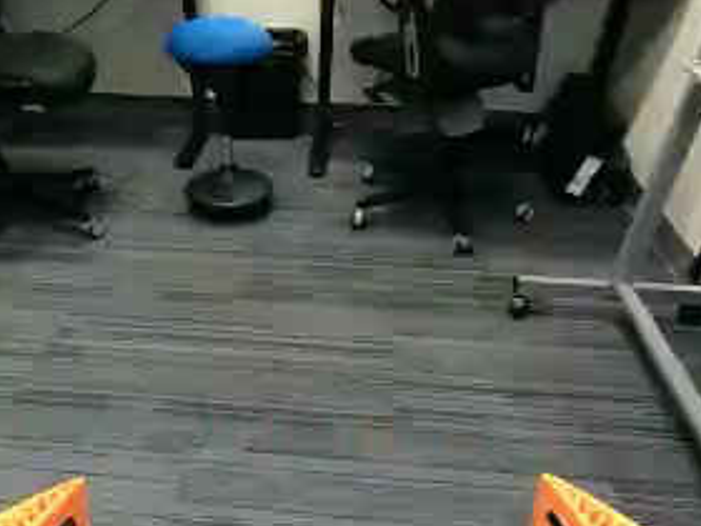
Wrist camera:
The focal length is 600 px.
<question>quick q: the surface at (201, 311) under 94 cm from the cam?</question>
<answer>no</answer>
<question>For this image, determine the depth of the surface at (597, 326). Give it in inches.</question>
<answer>about 67.3 in</answer>
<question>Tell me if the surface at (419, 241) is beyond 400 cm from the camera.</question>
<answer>no</answer>
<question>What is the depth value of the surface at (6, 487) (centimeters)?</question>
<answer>about 109.2 cm</answer>
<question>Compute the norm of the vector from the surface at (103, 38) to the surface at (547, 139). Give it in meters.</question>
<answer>about 1.994 m</answer>
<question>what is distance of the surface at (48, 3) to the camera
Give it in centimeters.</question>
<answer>about 271.8 cm</answer>
